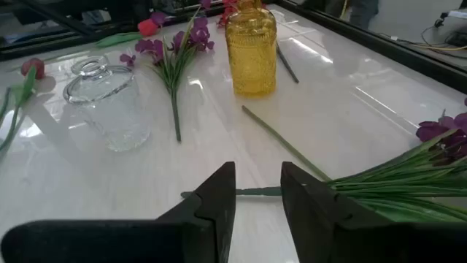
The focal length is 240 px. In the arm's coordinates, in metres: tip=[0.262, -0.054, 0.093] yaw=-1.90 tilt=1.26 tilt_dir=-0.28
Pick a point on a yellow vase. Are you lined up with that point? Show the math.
Yellow vase: pixel (250, 26)
Going straight down, the gripper lands at: (267, 262)
Error right in the image ≈ 0.006 m (measured parallel to the ground, though from here the point appears left of the landing spot)
Error up in the image ≈ 0.214 m
Image right, in the arm's axes = (cos(yaw), sin(yaw)) = (cos(-1.90), sin(-1.90)) = (-0.323, -0.946)
Image up, in the arm's axes = (-sin(yaw), cos(yaw)) = (0.946, -0.323)
Move = error right × image right + error up × image up = 0.006 × (-0.323, -0.946) + 0.214 × (0.946, -0.323) = (0.201, -0.075) m
New position = tip + move = (0.262, -0.054) + (0.201, -0.075) = (0.463, -0.129) m
Length of the move = √(0.201² + (-0.075)²) = 0.215 m
Lined up (within 0.02 m)? 0.215 ≥ 0.02, so no
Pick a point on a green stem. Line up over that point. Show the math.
Green stem: pixel (263, 124)
Going straight down, the gripper lands at: (267, 262)
Error right in the image ≈ 0.011 m
Error up in the image ≈ 0.151 m
Image right, in the arm's axes = (cos(yaw), sin(yaw)) = (cos(-1.90), sin(-1.90)) = (-0.323, -0.946)
Image up, in the arm's axes = (-sin(yaw), cos(yaw)) = (0.946, -0.323)
Move = error right × image right + error up × image up = 0.011 × (-0.323, -0.946) + 0.151 × (0.946, -0.323) = (0.139, -0.059) m
New position = tip + move = (0.262, -0.054) + (0.139, -0.059) = (0.401, -0.113) m
Length of the move = √(0.139² + (-0.059)²) = 0.151 m
Lined up already (within 0.02 m)? 0.151 ≥ 0.02, so no
